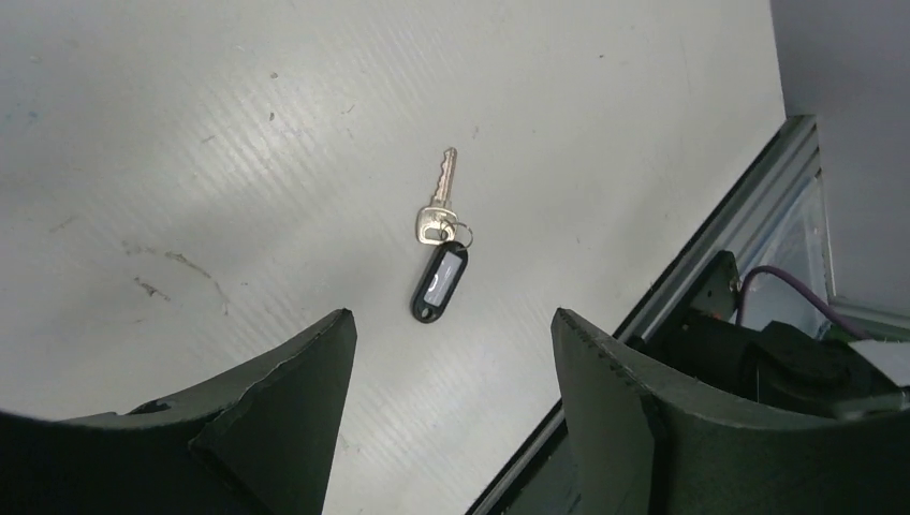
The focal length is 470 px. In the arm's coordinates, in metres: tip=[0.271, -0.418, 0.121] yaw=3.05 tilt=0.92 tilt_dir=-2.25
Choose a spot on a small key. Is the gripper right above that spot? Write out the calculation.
Small key: at (446, 265)
Going straight down, the gripper lands at: (339, 273)
Error right in the image ≈ 0.060 m
Error up in the image ≈ -0.001 m
Image right, in the arm's axes = (cos(yaw), sin(yaw)) = (cos(3.05), sin(3.05)) = (-0.996, 0.091)
Image up, in the arm's axes = (-sin(yaw), cos(yaw)) = (-0.091, -0.996)
Move = error right * image right + error up * image up = 0.060 * (-0.996, 0.091) + (-0.001) * (-0.091, -0.996) = (-0.060, 0.006) m
Target = tip + move = (0.271, -0.418) + (-0.060, 0.006) = (0.211, -0.412) m
Length of the move = sqrt((-0.060)^2 + 0.006^2) = 0.060 m
Lined up (within 0.02 m)? 0.060 >= 0.02, so no
